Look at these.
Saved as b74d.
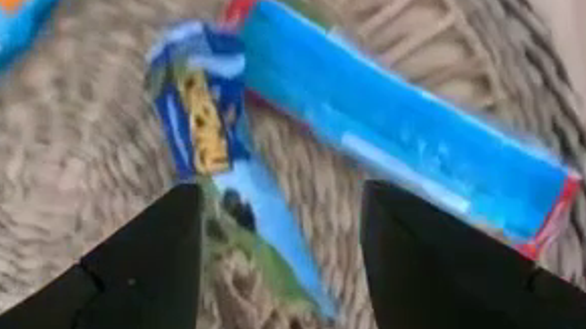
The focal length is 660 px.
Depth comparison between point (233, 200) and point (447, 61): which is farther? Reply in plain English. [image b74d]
Point (447, 61) lies farther out.
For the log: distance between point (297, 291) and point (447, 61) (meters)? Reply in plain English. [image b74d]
About 0.105 meters, straight-line.
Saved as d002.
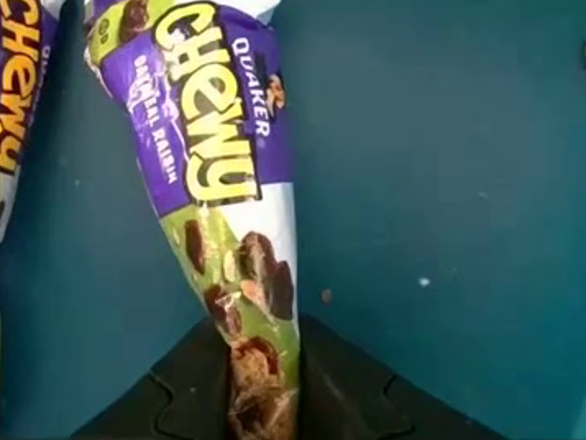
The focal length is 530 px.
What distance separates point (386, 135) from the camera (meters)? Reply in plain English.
I'd estimate 0.107 meters.
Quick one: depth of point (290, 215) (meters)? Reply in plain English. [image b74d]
Maybe 0.211 meters.
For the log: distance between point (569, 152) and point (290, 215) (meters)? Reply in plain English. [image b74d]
Around 0.108 meters, point to point.
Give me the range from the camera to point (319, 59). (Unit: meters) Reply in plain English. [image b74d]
Somewhere near 0.219 meters.
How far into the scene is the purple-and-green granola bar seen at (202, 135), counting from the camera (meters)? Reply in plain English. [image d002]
I'd say 0.081 meters.
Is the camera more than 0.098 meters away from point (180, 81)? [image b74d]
Yes.
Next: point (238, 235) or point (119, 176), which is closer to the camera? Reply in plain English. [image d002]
Looks like point (238, 235).
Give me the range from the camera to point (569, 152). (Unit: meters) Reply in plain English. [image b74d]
Somewhere near 0.249 meters.
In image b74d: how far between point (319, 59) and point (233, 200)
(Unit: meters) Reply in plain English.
roughly 0.056 meters
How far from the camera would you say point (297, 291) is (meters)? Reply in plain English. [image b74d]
Maybe 0.200 meters.
